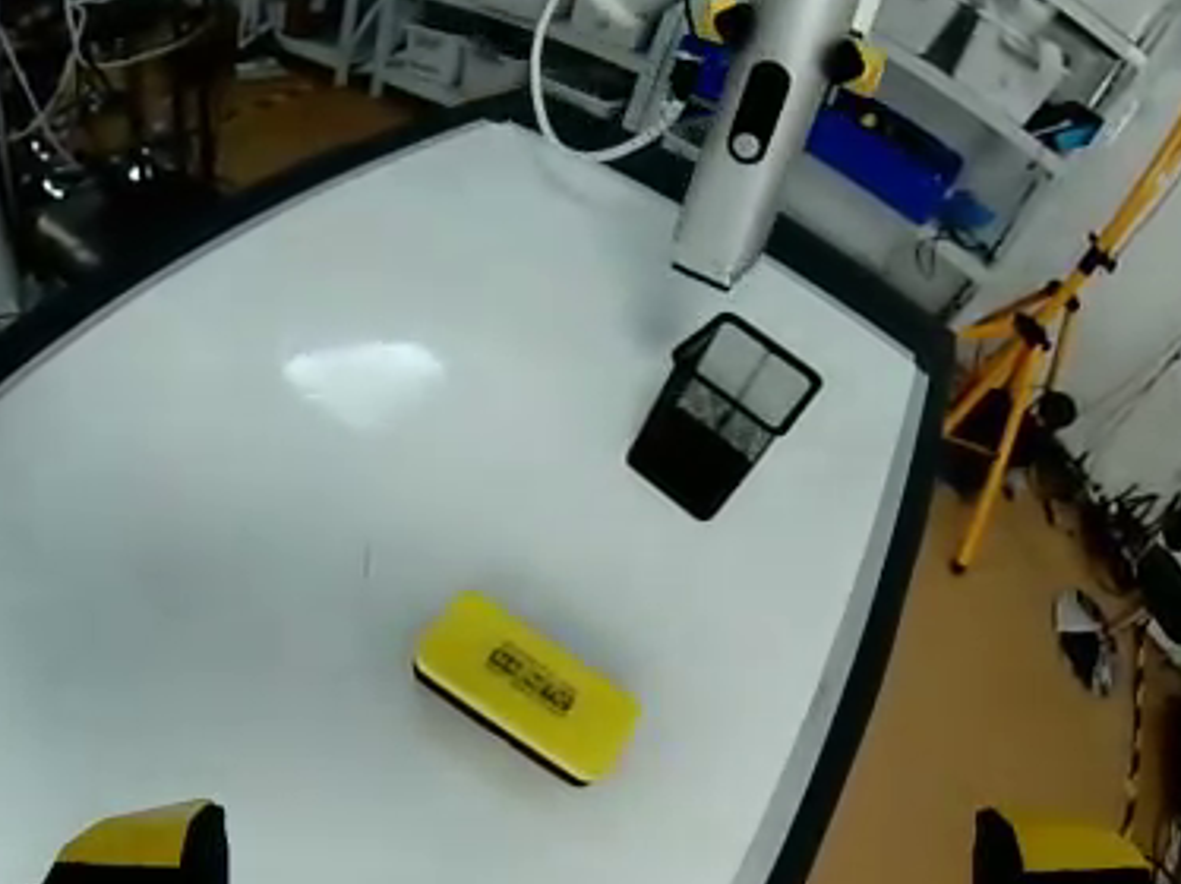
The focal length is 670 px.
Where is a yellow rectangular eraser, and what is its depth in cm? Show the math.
Position in the image: (481, 658)
Edges: (432, 626), (621, 752)
Size in the image = √((621 − 432)² + (752 − 626)²) = 227 px
True size ≈ 10.9 cm
Distance = focal length × true size / size in the image = 670 × 10.9 / 227 = 32.2 cm
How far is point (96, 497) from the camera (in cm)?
31.3
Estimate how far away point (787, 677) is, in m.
0.39
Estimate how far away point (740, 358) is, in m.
0.41
